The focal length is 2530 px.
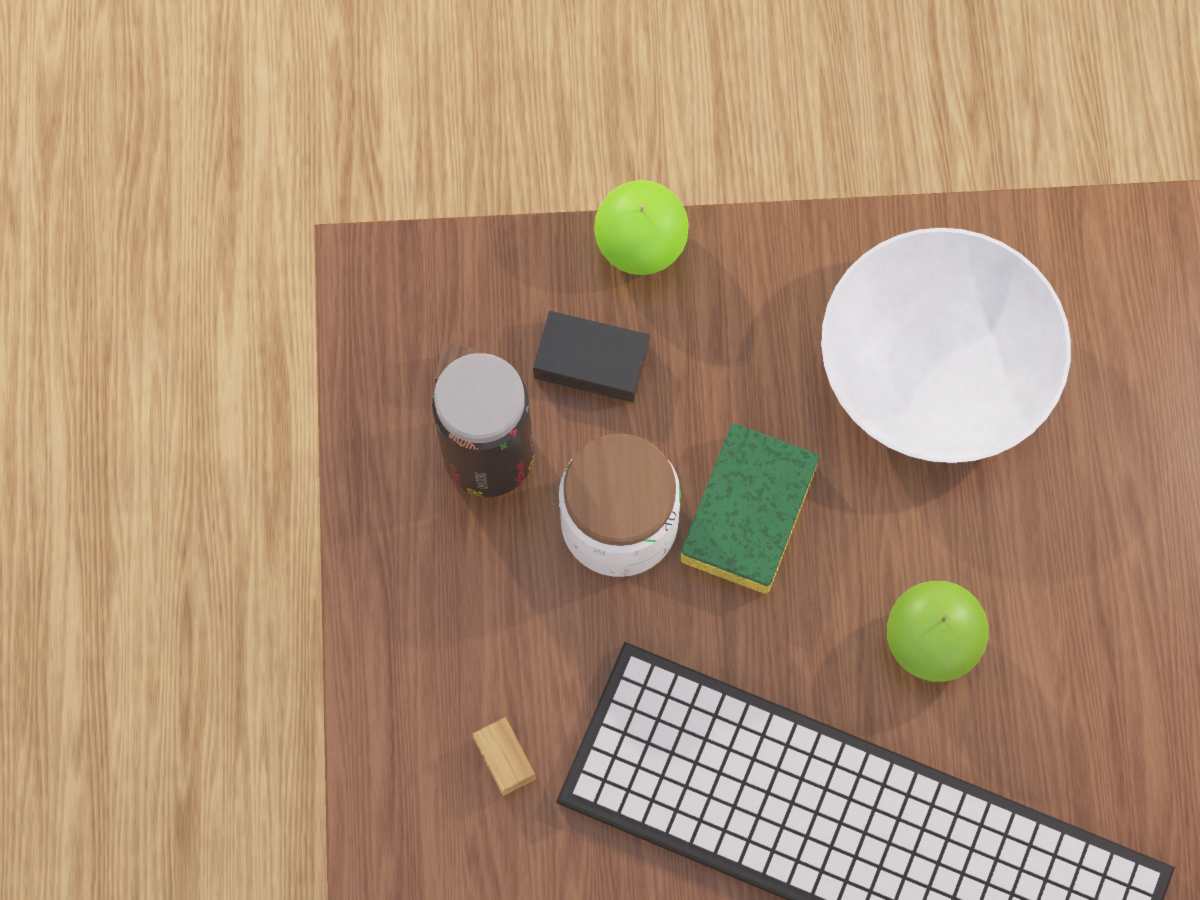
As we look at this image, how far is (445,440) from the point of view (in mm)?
1833

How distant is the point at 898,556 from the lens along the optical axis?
1923 mm

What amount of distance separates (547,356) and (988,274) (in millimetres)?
348

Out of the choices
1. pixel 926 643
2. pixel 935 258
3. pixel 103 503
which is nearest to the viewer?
pixel 926 643

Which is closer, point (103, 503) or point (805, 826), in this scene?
point (805, 826)

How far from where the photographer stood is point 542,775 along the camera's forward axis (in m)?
1.875

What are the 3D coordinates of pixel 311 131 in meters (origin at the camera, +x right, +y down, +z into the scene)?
(-0.321, -0.354, 2.812)

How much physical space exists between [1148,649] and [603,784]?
422mm

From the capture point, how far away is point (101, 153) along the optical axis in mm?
2806

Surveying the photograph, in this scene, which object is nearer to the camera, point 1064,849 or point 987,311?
point 1064,849

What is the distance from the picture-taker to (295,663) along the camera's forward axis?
2634mm

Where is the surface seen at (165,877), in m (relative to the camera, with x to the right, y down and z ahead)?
(-0.441, 0.434, 2.569)

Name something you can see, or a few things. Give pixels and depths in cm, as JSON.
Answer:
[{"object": "jar", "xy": [483, 424], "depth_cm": 180.1}, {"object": "bowl", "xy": [946, 345], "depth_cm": 196.9}]

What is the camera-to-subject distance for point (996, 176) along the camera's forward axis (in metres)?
2.791

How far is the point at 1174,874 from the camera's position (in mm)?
1850

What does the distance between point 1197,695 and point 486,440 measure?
1.859ft

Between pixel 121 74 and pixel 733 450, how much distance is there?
1.193m

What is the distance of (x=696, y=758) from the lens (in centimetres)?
186.4
